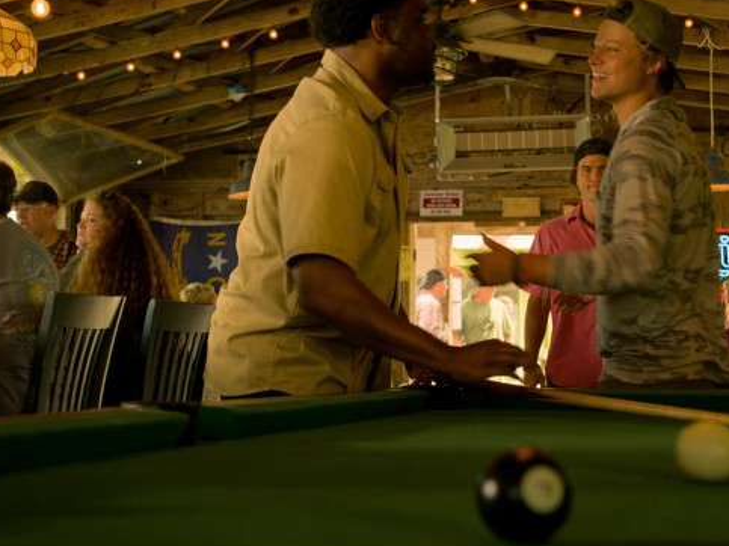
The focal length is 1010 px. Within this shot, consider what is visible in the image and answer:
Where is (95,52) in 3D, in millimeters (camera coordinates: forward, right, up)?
(8298, -2138, 1769)

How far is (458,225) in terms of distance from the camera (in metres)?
13.7

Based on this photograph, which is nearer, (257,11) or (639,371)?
(639,371)

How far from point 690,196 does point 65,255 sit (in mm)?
5019

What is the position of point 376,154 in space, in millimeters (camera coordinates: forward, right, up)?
(2347, 29, 274)

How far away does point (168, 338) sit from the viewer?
4.14m

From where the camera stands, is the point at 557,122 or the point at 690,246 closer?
the point at 690,246

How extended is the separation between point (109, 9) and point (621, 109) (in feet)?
17.1

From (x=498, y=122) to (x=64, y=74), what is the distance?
12.5 feet

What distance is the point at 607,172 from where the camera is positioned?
8.18 feet

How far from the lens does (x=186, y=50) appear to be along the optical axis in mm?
9116

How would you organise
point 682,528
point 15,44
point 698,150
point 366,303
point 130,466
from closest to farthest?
point 682,528
point 130,466
point 366,303
point 698,150
point 15,44

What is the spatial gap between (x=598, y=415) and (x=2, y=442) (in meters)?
1.43

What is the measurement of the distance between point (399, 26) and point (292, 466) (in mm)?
1315

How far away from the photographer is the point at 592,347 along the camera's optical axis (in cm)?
399

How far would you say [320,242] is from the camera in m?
2.10

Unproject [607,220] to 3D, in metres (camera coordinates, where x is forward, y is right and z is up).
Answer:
(2.49, 0.61, 0.13)

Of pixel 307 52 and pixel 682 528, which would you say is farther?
pixel 307 52

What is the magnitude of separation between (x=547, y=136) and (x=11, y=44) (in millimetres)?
5235

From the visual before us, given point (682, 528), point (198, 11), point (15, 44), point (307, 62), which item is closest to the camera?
point (682, 528)

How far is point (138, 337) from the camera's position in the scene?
171 inches

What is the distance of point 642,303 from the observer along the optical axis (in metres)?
2.43

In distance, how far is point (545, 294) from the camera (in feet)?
14.2
